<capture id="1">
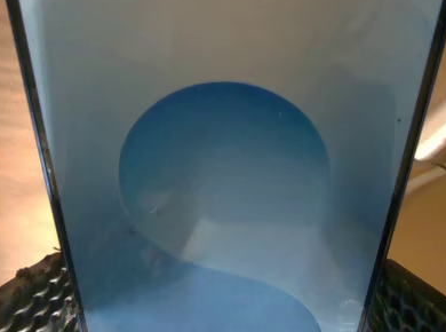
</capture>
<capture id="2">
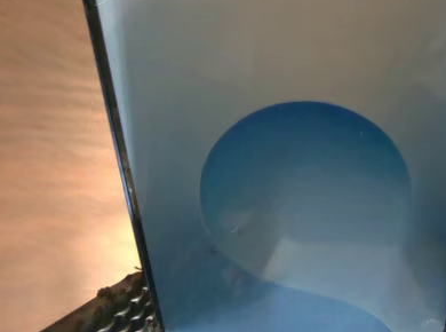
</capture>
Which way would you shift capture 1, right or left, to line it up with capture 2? right
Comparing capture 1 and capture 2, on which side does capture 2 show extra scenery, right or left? left
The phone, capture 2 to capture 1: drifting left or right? left
